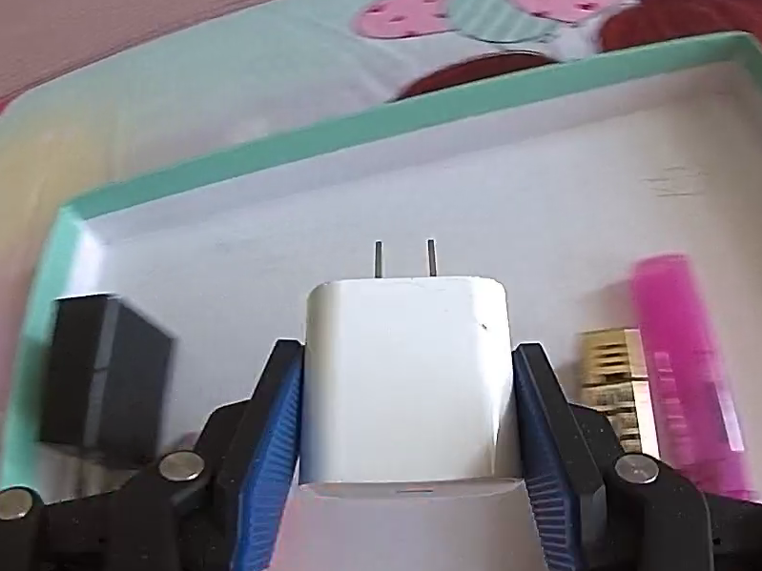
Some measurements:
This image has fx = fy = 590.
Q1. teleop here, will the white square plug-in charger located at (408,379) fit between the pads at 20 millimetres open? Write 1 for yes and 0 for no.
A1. 0

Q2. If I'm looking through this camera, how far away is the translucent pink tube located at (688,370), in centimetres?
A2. The depth is 14.7 centimetres.

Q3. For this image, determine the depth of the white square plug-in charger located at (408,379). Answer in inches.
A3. It's 4.1 inches away.

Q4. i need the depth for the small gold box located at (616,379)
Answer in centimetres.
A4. Estimated at 14.0 centimetres.

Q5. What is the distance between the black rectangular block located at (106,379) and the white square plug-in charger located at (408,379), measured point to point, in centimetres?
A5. It's about 10.7 centimetres.

